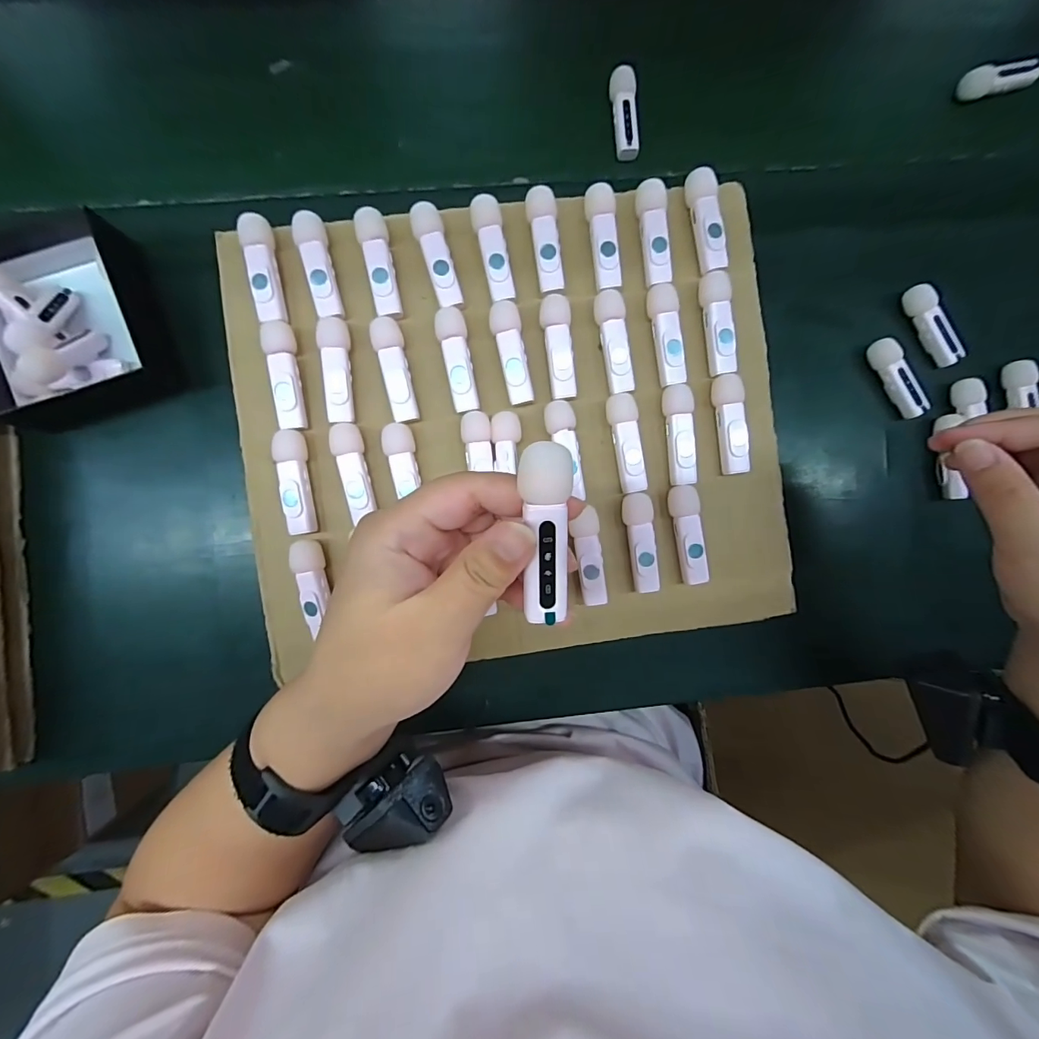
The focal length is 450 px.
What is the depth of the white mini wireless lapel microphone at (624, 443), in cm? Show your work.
Edge pixels: (618, 394), (636, 492)
True span across the view ≈ 6.5 cm
Span in the image = √((636 - 618)² + (492 - 394)²) = 100 px
Distance from the camera = focal length × true span / span in the image = 450 × 6.5 / 100 = 29.2 cm
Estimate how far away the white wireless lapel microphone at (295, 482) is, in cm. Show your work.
Edge pixels: (286, 430), (301, 535)
True span across the view ≈ 6.7 cm
Span in the image = √((301 - 286)² + (535 - 430)²) = 106 px
Distance from the camera = focal length × true span / span in the image = 450 × 6.7 / 106 = 28.4 cm
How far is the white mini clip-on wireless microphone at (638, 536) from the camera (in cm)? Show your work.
Edge pixels: (635, 492), (644, 593)
True span across the view ≈ 6.6 cm
Span in the image = √((644 - 635)² + (593 - 492)²) = 101 px
Distance from the camera = focal length × true span / span in the image = 450 × 6.6 / 101 = 29.4 cm
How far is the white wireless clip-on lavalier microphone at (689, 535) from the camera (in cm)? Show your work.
Edge pixels: (680, 485), (699, 584)
True span across the view ≈ 6.7 cm
Span in the image = √((699 - 680)² + (584 - 485)²) = 101 px
Distance from the camera = focal length × true span / span in the image = 450 × 6.7 / 101 = 29.9 cm
